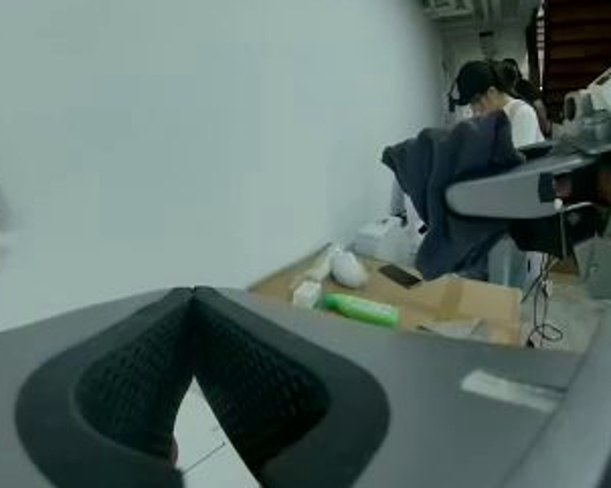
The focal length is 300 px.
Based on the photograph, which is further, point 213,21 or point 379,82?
point 379,82

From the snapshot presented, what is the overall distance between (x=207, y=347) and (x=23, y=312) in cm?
65.7

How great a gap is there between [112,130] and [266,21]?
65.0 centimetres

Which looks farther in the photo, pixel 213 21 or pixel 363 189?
pixel 363 189

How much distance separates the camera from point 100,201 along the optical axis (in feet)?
1.807

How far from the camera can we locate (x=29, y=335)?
6.1cm

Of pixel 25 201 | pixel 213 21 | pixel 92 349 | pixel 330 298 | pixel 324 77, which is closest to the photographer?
pixel 92 349

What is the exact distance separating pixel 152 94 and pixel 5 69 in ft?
1.088

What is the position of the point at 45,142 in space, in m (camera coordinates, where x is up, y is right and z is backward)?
(0.163, -0.480, -0.412)

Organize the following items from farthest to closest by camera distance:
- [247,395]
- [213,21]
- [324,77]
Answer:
1. [324,77]
2. [213,21]
3. [247,395]

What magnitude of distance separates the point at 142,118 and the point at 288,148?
0.581m

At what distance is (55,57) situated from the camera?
0.365 metres

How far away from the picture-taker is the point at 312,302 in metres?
0.997

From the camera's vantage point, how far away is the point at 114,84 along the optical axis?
0.486 m

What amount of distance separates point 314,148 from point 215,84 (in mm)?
568

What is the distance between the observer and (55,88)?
0.389m

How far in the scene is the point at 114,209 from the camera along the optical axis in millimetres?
584

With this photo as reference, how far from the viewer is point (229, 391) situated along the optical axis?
0.327 ft

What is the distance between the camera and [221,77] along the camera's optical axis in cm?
72.7

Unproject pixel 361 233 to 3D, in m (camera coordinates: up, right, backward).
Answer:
(0.043, 0.260, -1.530)

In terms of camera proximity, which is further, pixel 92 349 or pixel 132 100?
pixel 132 100

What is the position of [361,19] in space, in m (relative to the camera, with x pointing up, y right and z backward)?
(1.159, 0.387, -1.418)

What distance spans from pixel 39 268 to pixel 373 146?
1687 mm
